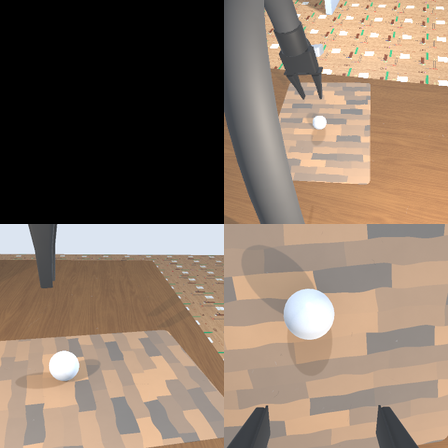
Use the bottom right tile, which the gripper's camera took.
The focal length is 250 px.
Is the ball right of the gripper or left of it? left
After going 9 in forward, am I still short of the ball? Write 1 for yes and 0 for no. 0
